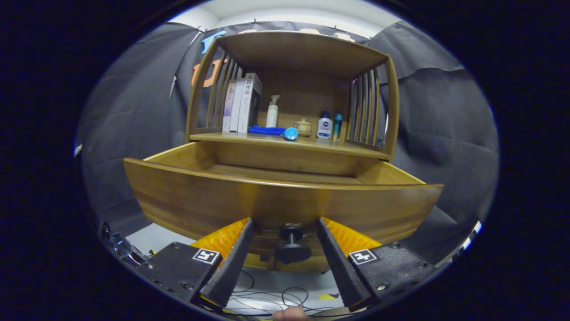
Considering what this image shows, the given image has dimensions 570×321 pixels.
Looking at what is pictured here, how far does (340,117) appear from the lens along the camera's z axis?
1.895 feet

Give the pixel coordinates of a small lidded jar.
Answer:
[303,126]

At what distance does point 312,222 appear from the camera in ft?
0.443

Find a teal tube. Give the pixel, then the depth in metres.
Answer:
(337, 125), 0.596 metres

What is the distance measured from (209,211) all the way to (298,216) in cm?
9.5

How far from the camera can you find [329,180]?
411mm

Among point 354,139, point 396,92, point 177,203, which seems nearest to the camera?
point 177,203

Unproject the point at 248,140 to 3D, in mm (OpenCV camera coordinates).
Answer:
(-85, -53, 292)

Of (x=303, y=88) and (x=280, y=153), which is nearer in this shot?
(x=280, y=153)

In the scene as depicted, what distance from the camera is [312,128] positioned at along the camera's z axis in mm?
616

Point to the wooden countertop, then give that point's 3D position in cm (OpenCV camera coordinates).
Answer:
(347, 149), at (13.3, -3.4, 30.7)

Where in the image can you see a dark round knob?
[292, 243]

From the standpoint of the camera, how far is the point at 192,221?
0.135 meters

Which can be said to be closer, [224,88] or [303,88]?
[224,88]

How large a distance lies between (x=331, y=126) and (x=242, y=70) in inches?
19.95

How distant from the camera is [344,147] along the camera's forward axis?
33.5 cm

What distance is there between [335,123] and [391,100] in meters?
0.331

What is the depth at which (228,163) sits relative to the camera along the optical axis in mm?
419

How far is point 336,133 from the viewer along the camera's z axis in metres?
0.610

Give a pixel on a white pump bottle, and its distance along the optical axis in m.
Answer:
(272, 113), 0.556 m

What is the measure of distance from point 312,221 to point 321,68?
64.4 cm

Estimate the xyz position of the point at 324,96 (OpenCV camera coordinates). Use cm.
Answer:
(16.4, -34.7, 57.6)
